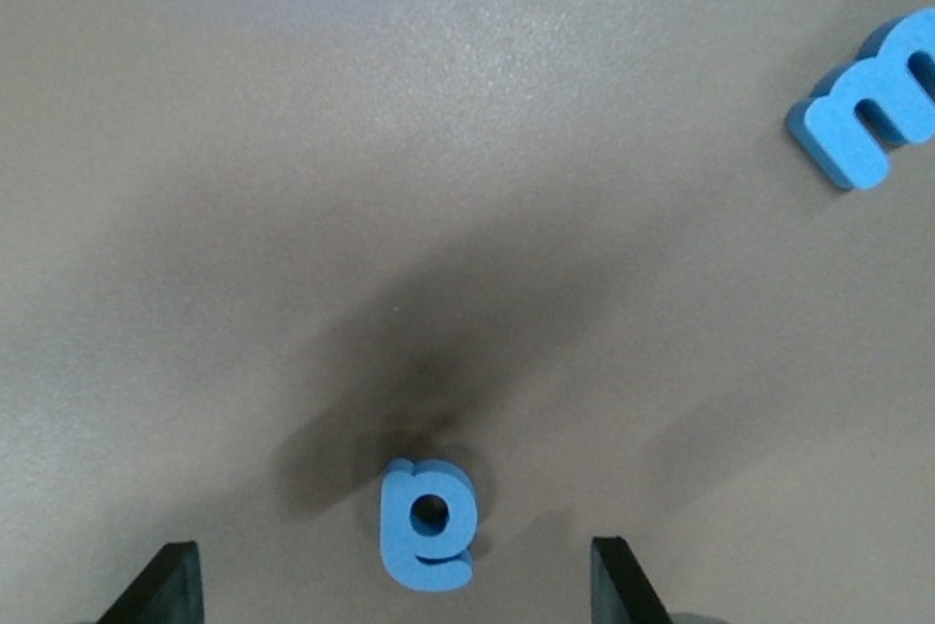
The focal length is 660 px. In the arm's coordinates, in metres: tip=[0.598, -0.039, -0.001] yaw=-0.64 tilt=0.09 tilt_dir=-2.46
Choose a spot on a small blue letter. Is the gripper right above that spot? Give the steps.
Small blue letter: at (429, 527)
Where the gripper would land: (398, 547)
Gap right in the image: about 0.009 m
Gap up in the image: about 0.010 m
Image right, in the arm's axes = (cos(yaw), sin(yaw)) = (cos(-0.64), sin(-0.64)) = (0.802, -0.597)
Image up, in the arm's axes = (-sin(yaw), cos(yaw)) = (0.597, 0.802)
Move = gap right * image right + gap up * image up = 0.009 * (0.802, -0.597) + 0.010 * (0.597, 0.802) = (0.013, 0.003) m
Target = tip + move = (0.598, -0.039) + (0.013, 0.003) = (0.611, -0.036) m
Length of the move = sqrt(0.013^2 + 0.003^2) = 0.013 m
Lined up (within 0.02 m)? 0.013 < 0.02, so yes
